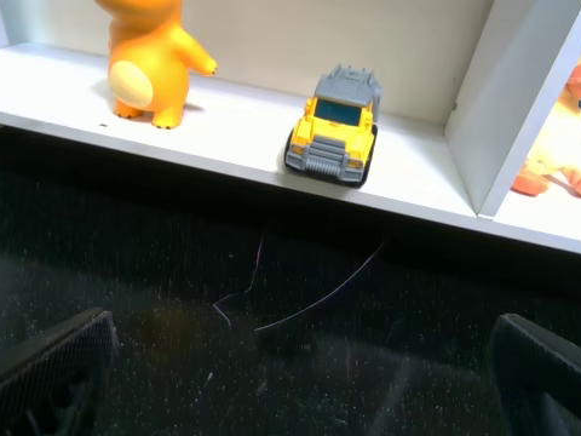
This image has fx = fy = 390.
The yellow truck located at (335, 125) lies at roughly 27.0 centimeters from the camera.
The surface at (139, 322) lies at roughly 28.3 centimeters from the camera.
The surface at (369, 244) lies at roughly 41.0 centimeters from the camera.
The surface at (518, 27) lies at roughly 29.0 centimeters from the camera.
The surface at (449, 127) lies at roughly 40.6 centimeters from the camera.
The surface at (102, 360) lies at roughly 9.7 centimeters from the camera.
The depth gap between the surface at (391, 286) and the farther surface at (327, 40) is 5.8 centimeters.
